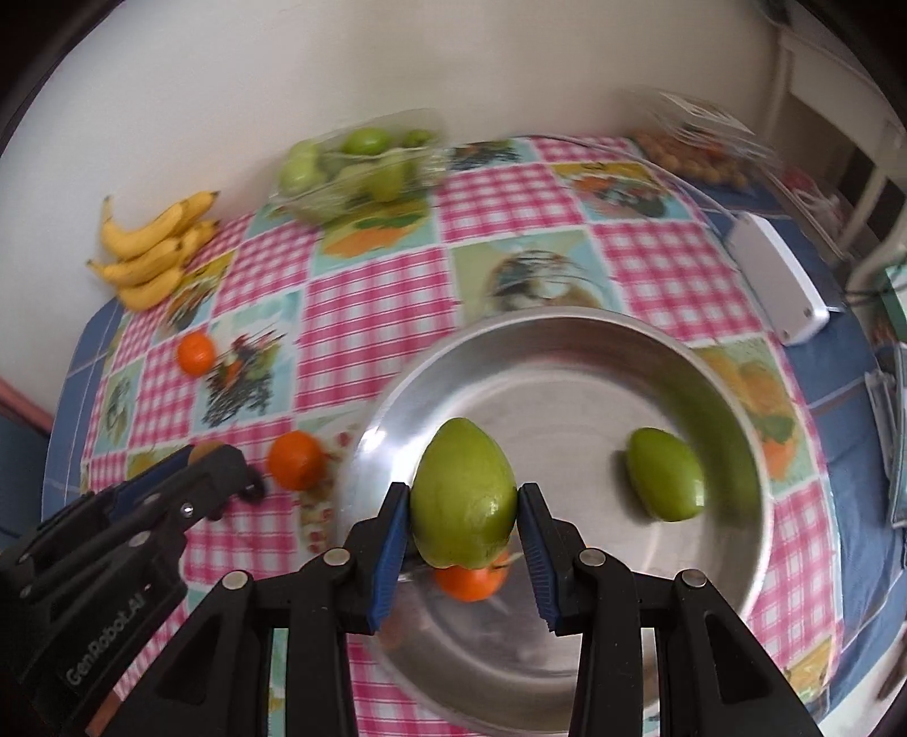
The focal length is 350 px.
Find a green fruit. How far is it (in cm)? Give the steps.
Pixel: (464, 487)
Edges: (411, 491), (516, 495)
Apparent span = sqrt((516 - 411)^2 + (495 - 491)^2) = 105 px
Real span: about 3.4 cm
Depth = focal length * real span / apparent span = 350 * 3.4 / 105 = 11.3 cm
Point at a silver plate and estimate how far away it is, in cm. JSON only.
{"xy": [559, 385], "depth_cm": 20.3}
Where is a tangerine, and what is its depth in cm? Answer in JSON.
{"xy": [297, 464], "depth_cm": 18.0}
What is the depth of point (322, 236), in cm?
30.3
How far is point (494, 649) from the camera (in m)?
0.152
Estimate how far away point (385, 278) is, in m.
0.261
